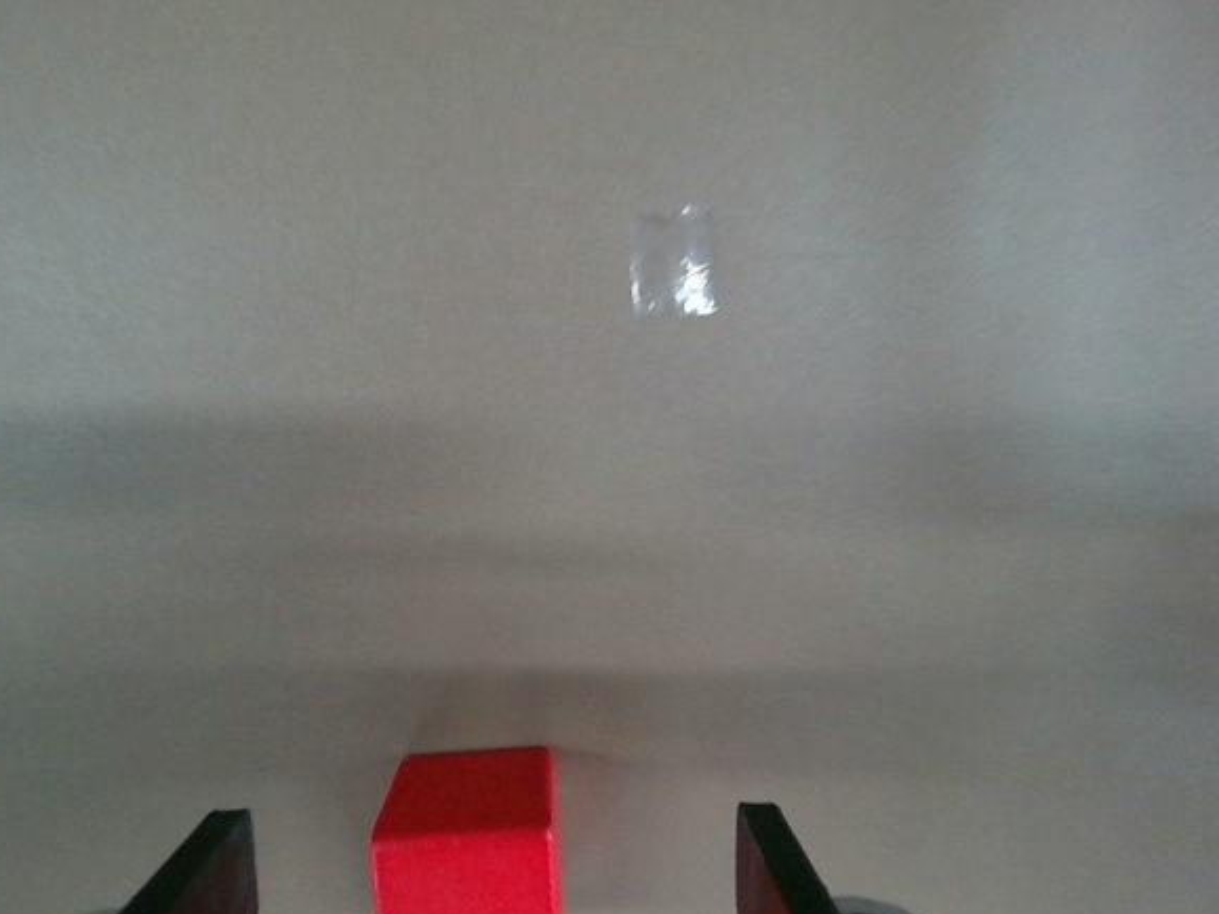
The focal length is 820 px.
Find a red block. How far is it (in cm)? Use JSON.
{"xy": [468, 889], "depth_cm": 21.8}
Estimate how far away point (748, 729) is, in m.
0.258
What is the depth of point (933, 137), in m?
0.227
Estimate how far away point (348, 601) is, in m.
0.249
